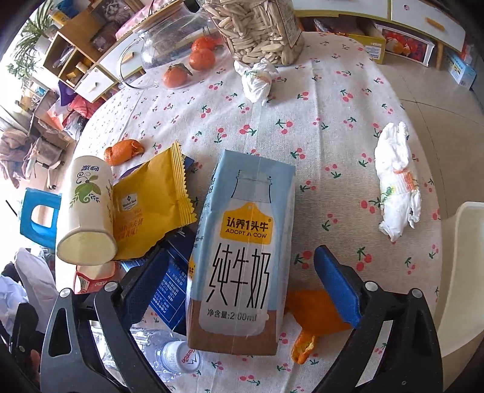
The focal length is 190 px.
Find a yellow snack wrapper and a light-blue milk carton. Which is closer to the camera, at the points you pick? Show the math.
Yellow snack wrapper: at (151, 206), depth ≈ 11.6 cm
Light-blue milk carton: at (245, 257), depth ≈ 9.3 cm
Compare the depths: 9.3 < 11.6
Closer to the camera: light-blue milk carton
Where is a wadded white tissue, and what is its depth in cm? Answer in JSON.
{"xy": [396, 181], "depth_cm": 9.7}
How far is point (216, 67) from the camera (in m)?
0.224
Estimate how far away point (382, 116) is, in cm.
13.3
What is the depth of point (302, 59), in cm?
17.6
